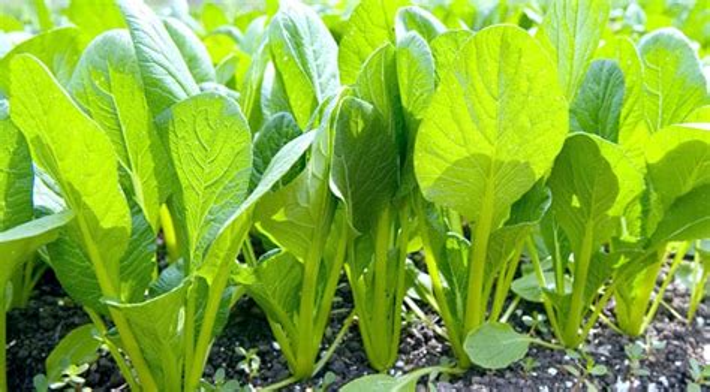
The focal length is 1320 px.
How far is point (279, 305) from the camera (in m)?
0.924
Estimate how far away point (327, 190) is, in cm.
86.5
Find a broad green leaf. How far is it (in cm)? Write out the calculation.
Pixel: (74, 160)
Edges: (20, 56), (116, 286)
Size in the image = sqrt((116 - 20)^2 + (286 - 56)^2) = 249 px
True size: about 15.3 cm
Distance = focal length * true size / size in the image = 1320 * 15.3 / 249 = 81.1 cm
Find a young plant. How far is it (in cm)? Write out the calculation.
Pixel: (382, 184)
Edges: (373, 367), (388, 44)
Size in the image = sqrt((388 - 373)^2 + (367 - 44)^2) = 323 px
True size: about 22.0 cm
Distance = focal length * true size / size in the image = 1320 * 22.0 / 323 = 89.9 cm
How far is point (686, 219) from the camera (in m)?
0.927
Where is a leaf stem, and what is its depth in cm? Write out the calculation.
Pixel: (439, 288)
Edges: (417, 198), (463, 367)
Size in the image = sqrt((463 - 417)^2 + (367 - 198)^2) = 175 px
True size: about 12.9 cm
Distance = focal length * true size / size in the image = 1320 * 12.9 / 175 = 97.3 cm
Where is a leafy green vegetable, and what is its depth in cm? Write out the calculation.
Pixel: (487, 144)
Edges: (460, 359), (511, 27)
Size in the image = sqrt((511 - 460)^2 + (359 - 27)^2) = 336 px
True size: about 21.4 cm
Distance = focal length * true size / size in the image = 1320 * 21.4 / 336 = 84.1 cm
